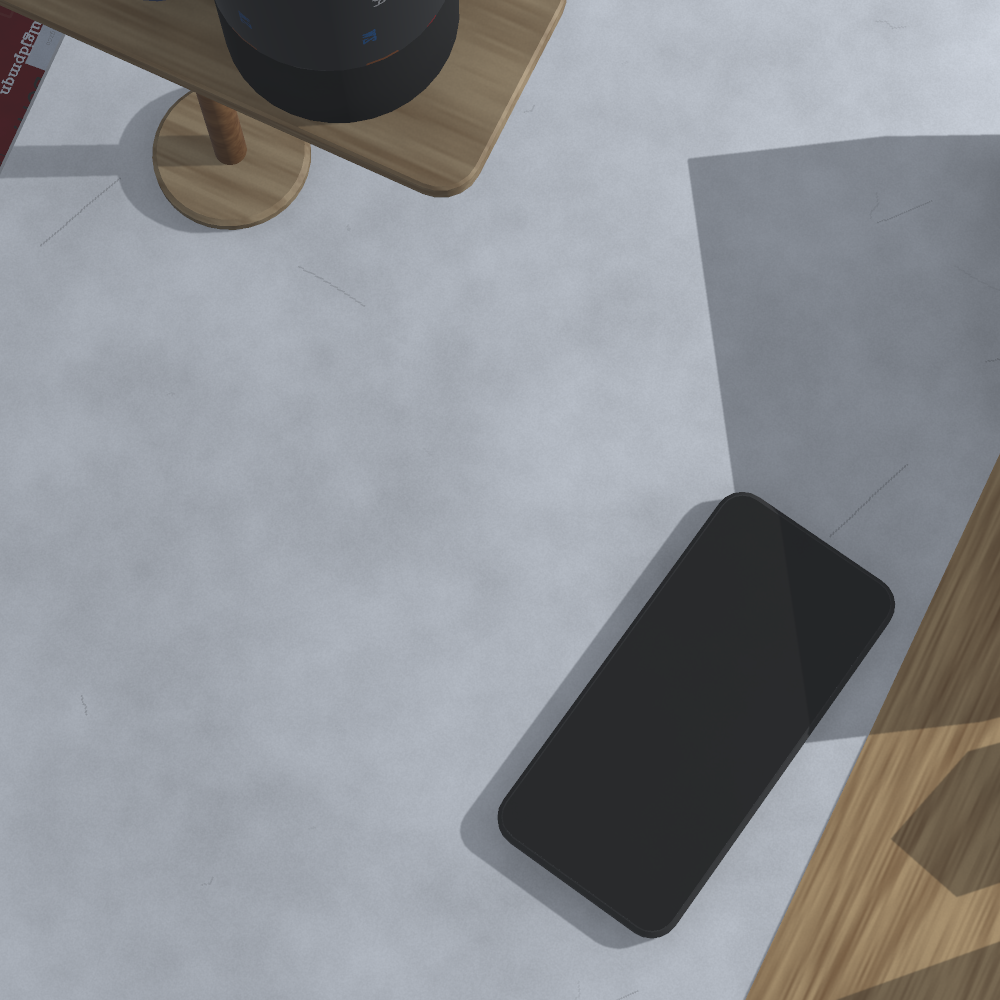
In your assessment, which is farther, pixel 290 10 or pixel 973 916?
pixel 973 916

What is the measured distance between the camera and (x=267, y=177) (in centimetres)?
105.0

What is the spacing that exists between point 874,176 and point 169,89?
279 mm

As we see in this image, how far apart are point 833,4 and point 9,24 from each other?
0.970 metres

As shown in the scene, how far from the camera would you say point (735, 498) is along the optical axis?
3.321 feet

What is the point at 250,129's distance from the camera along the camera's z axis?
105.5 cm

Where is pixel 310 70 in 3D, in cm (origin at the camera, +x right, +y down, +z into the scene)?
(-5.7, -13.0, 81.8)

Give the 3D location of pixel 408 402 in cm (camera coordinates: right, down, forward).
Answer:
(-3.5, -3.7, 103.3)

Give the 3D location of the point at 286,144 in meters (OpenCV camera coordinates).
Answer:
(-0.083, -0.138, 1.053)

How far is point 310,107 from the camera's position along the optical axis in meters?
0.846

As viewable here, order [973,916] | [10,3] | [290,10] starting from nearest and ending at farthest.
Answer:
1. [290,10]
2. [10,3]
3. [973,916]

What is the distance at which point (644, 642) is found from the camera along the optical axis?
3.276ft

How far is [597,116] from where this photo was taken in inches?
41.84

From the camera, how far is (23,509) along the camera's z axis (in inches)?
40.36

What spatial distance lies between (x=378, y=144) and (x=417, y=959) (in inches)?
12.00

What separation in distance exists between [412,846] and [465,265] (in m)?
0.226

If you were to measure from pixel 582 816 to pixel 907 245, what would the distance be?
0.257 meters

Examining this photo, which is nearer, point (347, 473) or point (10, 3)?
point (10, 3)

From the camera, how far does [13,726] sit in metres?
1.003

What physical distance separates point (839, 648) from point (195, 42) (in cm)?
32.8

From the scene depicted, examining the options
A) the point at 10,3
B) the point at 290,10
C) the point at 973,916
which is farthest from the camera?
the point at 973,916

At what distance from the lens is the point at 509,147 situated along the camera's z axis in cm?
106.0
